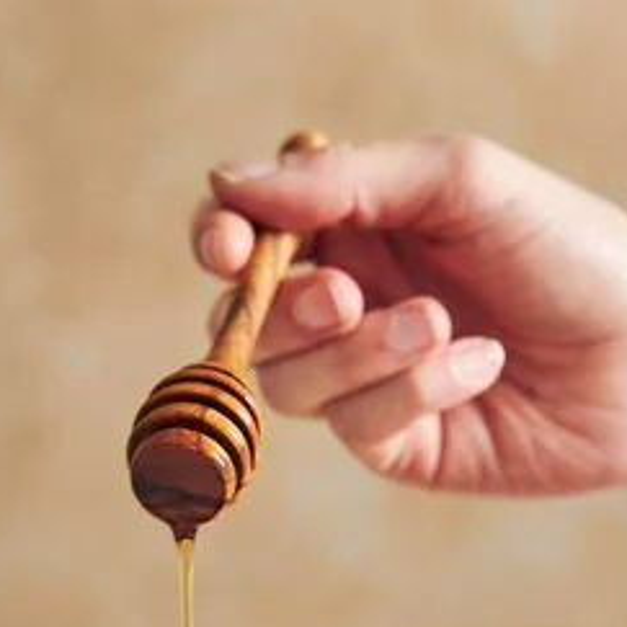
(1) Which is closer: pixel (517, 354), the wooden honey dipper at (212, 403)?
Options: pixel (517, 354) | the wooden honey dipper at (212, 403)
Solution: the wooden honey dipper at (212, 403)
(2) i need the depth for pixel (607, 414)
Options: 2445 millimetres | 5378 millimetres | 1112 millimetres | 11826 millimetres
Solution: 1112 millimetres
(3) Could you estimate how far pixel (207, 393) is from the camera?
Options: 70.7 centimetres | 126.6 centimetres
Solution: 70.7 centimetres
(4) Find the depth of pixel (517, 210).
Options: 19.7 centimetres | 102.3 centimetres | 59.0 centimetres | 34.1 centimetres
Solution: 102.3 centimetres
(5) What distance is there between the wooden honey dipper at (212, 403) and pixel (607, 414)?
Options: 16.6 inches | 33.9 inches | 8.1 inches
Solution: 16.6 inches
